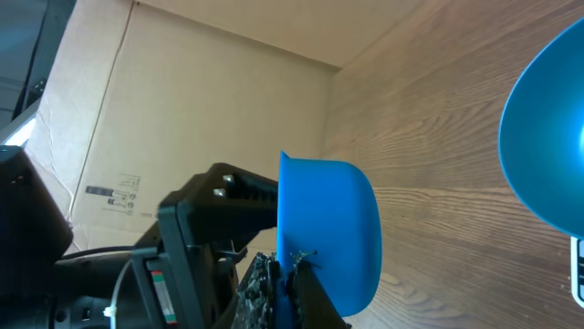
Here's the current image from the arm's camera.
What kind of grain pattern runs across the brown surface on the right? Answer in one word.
Wood
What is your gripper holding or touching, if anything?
My gripper is touching a smooth, curved blue object.
What's the distance to the spot at pixel <345, 264> from the camera position? Roughly is fine. Don't use digits.
four inches
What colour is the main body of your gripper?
The main body of my gripper is black.
